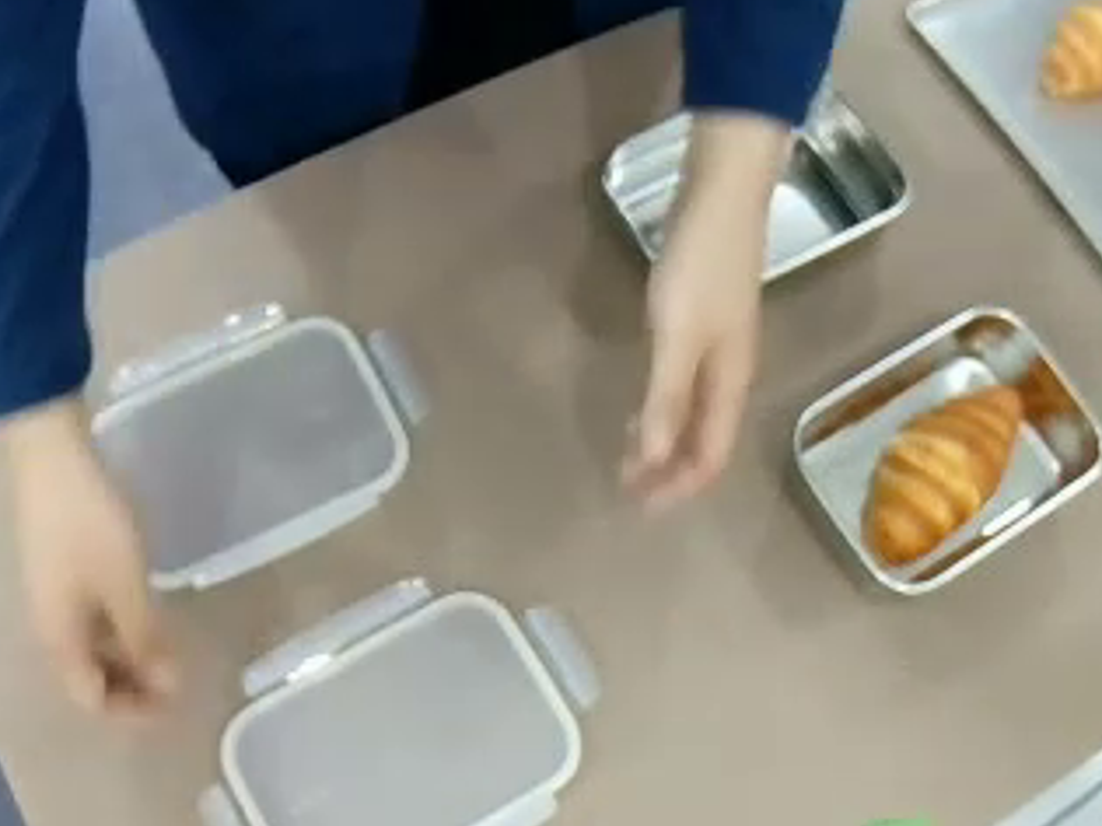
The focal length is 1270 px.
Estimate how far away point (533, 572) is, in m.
0.748
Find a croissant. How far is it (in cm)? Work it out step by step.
Location: (935, 477)
Edges: (902, 430), (979, 507)
Size in the image = sqrt((979 - 902)^2 + (507 - 430)^2) = 109 px
Real size ≈ 6.6 cm
Distance = focal length * real size / size in the image = 1270 * 6.6 / 109 = 76.9 cm
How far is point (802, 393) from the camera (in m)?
0.789
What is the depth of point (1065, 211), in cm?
83.9
